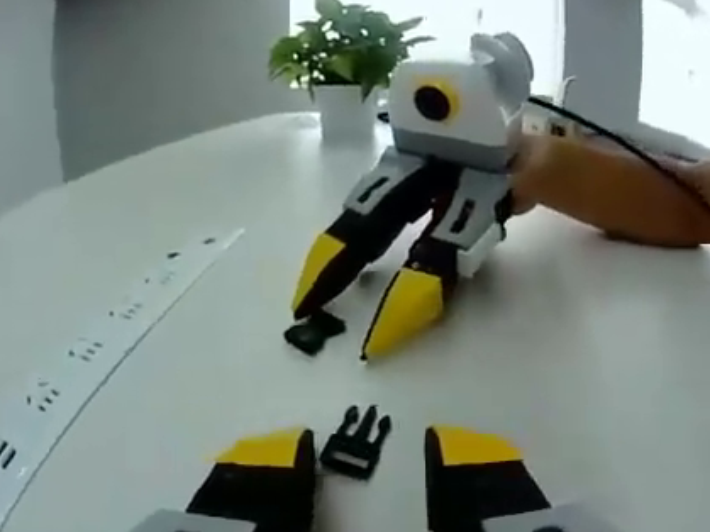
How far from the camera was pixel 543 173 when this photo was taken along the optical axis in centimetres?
24.0

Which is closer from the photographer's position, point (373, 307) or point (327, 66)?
point (373, 307)

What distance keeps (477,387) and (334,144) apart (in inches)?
25.22

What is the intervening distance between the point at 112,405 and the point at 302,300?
0.117 metres

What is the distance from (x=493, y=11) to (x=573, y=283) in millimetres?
2289

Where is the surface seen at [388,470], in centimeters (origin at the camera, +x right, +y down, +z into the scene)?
(1.2, 7.6, 11.9)

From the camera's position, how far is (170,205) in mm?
386

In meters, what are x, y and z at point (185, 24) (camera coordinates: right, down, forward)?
(-1.177, -1.661, 1.860)

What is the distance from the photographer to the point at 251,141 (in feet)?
2.595

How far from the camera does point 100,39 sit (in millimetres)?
1875

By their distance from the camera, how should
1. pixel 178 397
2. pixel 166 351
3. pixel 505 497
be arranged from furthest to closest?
pixel 166 351 > pixel 178 397 > pixel 505 497

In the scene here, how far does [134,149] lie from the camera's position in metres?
2.308

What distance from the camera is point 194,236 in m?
0.305

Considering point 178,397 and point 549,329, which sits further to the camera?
point 549,329

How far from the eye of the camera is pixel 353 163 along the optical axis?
0.548 m

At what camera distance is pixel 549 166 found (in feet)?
0.793

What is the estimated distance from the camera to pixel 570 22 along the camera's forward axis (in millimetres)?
1554

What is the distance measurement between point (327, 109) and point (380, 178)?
62.2 cm

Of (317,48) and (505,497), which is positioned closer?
(505,497)

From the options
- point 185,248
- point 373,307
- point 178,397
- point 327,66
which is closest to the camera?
point 178,397

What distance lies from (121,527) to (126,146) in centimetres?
298.4

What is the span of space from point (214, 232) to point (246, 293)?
4.56 inches

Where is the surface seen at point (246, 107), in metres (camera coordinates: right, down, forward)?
(-0.721, -1.047, 2.140)
